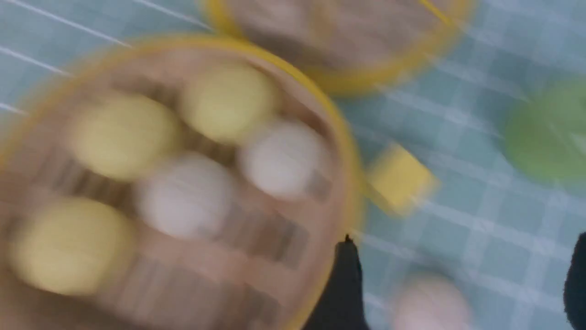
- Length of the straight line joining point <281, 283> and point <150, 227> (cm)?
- 8.7 centimeters
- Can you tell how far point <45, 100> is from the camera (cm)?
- 25.1 centimeters
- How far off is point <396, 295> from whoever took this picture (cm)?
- 27.0 centimeters
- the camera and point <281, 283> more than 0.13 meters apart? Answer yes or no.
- Yes
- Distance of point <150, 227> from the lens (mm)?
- 252 millimeters
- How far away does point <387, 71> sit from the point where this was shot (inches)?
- 11.8 inches
